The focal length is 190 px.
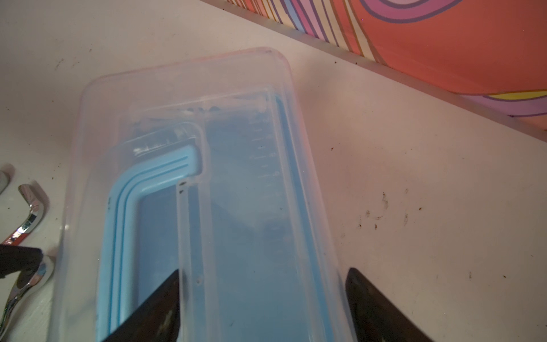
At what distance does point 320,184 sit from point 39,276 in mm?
330

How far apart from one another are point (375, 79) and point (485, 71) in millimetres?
124

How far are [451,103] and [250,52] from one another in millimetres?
281

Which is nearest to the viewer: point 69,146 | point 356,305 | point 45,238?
point 356,305

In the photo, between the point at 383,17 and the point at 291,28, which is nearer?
the point at 383,17

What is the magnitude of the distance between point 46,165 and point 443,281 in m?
0.48

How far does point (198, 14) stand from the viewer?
0.32m

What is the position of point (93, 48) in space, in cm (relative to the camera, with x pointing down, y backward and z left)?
(-18.3, -30.5, 27.0)

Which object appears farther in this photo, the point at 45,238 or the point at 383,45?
the point at 383,45

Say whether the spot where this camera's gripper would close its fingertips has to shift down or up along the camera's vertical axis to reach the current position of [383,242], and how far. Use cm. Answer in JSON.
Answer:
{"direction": "down", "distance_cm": 2.1}

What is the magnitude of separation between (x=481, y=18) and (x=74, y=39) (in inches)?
21.91

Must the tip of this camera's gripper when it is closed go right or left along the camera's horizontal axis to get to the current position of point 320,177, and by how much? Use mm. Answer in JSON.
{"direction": "right", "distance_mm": 70}

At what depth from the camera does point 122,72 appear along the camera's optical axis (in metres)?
0.29

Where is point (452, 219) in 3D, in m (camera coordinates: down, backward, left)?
(0.050, -0.208, -0.207)

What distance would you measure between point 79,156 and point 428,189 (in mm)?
435

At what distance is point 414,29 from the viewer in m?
0.24

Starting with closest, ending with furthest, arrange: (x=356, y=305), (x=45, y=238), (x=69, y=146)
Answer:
(x=356, y=305) → (x=45, y=238) → (x=69, y=146)

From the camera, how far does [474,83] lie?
25.2cm

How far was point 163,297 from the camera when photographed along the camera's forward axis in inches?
2.97

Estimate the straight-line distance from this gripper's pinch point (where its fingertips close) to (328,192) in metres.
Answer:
0.15

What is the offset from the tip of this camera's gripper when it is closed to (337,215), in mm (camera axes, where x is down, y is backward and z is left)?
(-4, -120, -85)

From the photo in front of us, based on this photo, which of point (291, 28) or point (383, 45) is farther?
point (291, 28)

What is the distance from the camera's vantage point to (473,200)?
213mm

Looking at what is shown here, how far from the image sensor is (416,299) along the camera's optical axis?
0.19m

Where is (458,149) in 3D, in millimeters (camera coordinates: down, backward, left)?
(-24, -230, -237)

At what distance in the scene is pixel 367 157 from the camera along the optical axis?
0.23 meters

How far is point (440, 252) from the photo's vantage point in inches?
7.85
